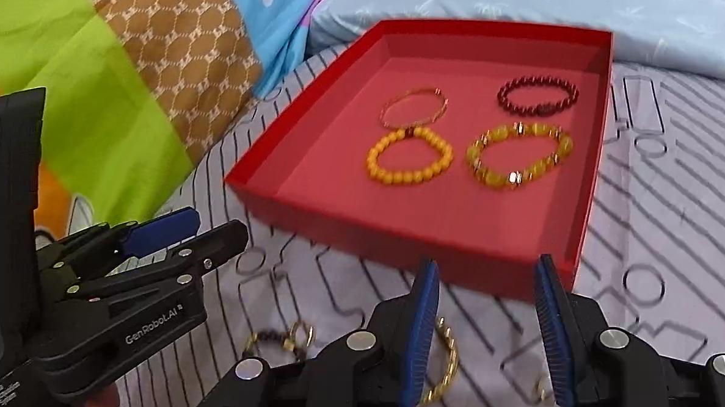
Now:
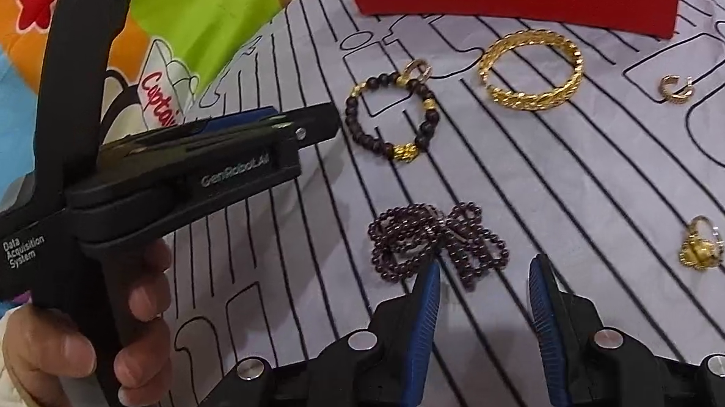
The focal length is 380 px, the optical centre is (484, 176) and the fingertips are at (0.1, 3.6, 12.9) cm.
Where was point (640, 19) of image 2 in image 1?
[528, 296]
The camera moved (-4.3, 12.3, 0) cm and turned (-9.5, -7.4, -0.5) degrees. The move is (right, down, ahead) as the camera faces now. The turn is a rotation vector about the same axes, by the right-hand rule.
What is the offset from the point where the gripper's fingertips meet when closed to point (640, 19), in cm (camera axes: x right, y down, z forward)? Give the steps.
Match in image 1: (528, 296)
Lens distortion: too large to triangulate
Depth by eye ≈ 19.6 cm
Right of the camera ≈ 9.2 cm
Down from the camera ≈ -9.3 cm
Offset = (right, down, depth) − fingertips = (9.2, -9.3, 19.6) − (0.1, 3.6, 12.9) = (9.1, -12.9, 6.7) cm
Would closing now pinch that exact spot? no
